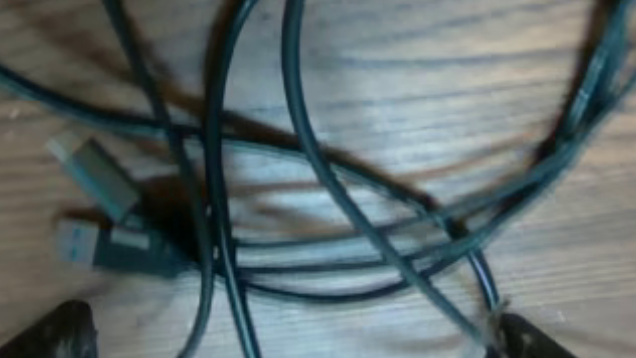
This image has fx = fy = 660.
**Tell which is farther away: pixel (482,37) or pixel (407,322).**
pixel (407,322)

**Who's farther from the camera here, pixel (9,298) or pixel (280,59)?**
pixel (9,298)

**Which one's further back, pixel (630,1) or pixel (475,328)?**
pixel (475,328)

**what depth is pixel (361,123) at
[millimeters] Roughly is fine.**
about 189 millimeters

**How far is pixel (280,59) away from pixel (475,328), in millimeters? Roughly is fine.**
about 127 millimeters

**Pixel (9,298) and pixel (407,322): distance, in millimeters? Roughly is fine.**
about 136 millimeters

